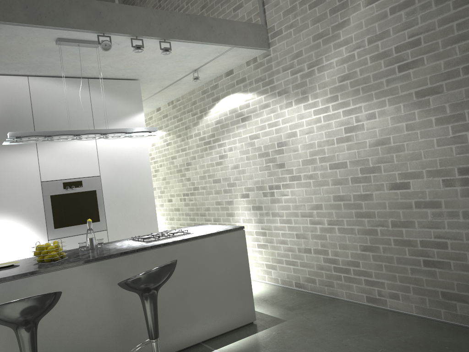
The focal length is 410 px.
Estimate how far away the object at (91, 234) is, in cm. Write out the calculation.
Edge pixels: (90, 218), (92, 249)
Physical size ≈ 28.9 cm
Apparent size = √((92 − 90)² + (249 − 218)²) = 31 px
Distance from the camera = focal length × physical size ÷ apparent size = 410 × 28.9 ÷ 31 = 382.2 cm
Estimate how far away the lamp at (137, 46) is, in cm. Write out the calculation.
Edge pixels: (136, 38), (136, 53)
Physical size ≈ 15.2 cm
Apparent size = 53 − 38 = 15 px
Distance from the camera = focal length × physical size ÷ apparent size = 410 × 15.2 ÷ 15 = 415.5 cm
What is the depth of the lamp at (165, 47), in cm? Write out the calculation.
Edge pixels: (165, 40), (165, 55)
Physical size ≈ 15.4 cm
Apparent size = 55 − 40 = 15 px
Distance from the camera = focal length × physical size ÷ apparent size = 410 × 15.4 ÷ 15 = 420.9 cm
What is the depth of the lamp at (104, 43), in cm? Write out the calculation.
Edge pixels: (104, 34), (104, 51)
Physical size ≈ 15.9 cm
Apparent size = 51 − 34 = 17 px
Distance from the camera = focal length × physical size ÷ apparent size = 410 × 15.9 ÷ 17 = 383.5 cm
